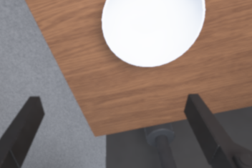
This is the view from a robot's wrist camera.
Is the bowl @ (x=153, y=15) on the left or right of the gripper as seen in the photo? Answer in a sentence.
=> In this image, the bowl @ (x=153, y=15) sits on the gripper's right.
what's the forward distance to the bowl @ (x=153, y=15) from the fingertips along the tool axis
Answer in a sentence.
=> Only counting the approach direction, the bowl @ (x=153, y=15) is forward of the fingertip plane by 27.8 centimetres.
